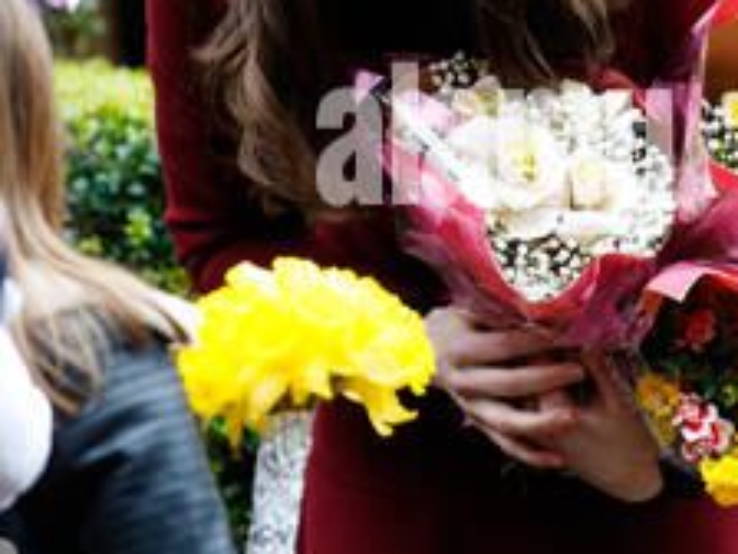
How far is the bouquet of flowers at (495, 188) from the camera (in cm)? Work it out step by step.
Edge pixels: (390, 200), (675, 201)
True span ≈ 27.9 cm
Apparent span = √((675 − 390)² + (201 − 200)²) = 285 px
Focal length ≈ 5900 px
Depth = focal length × true span ÷ apparent span = 5900 × 27.9 ÷ 285 = 577.6 cm
